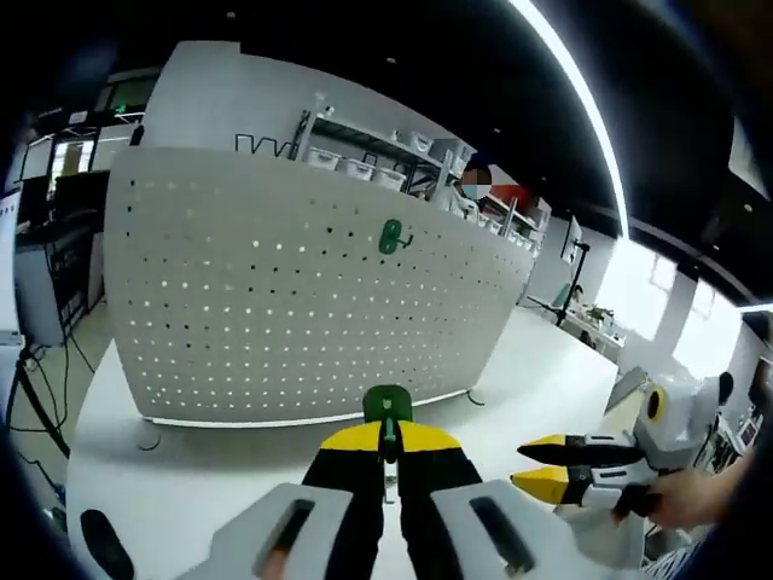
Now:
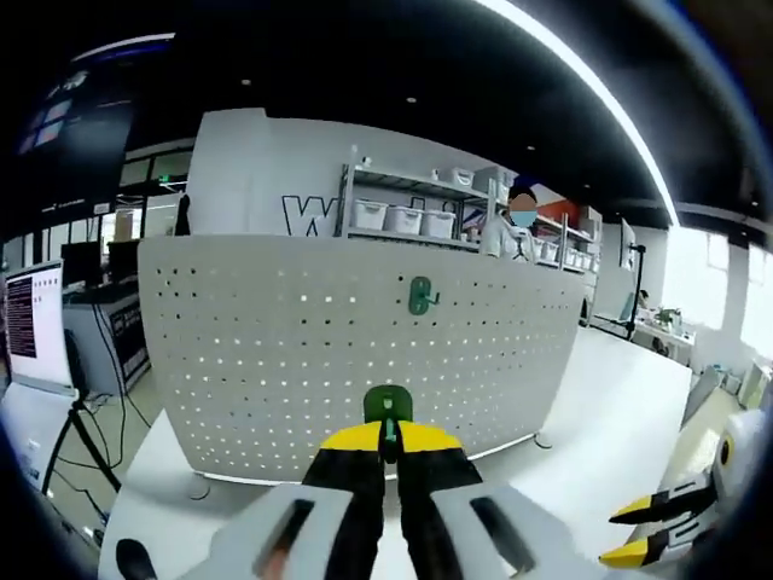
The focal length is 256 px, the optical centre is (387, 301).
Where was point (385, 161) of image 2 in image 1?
[347, 114]
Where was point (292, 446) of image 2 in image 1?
[248, 381]
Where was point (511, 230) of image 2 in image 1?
[460, 201]
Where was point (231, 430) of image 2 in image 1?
[186, 366]
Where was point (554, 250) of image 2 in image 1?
[497, 229]
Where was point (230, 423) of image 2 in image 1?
[185, 357]
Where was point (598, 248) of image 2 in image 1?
[541, 237]
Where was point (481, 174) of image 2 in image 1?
[439, 143]
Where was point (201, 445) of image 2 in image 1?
[152, 385]
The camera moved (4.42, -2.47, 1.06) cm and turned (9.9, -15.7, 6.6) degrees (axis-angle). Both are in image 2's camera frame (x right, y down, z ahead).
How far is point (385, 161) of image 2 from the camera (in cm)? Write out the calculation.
Match in image 1: (347, 114)
Lens distortion: too large to triangulate
Depth by eye ≈ 264.2 cm
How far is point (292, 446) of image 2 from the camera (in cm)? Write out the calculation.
Match in image 1: (248, 381)
Lens distortion: too large to triangulate
Depth by eye ≈ 29.6 cm
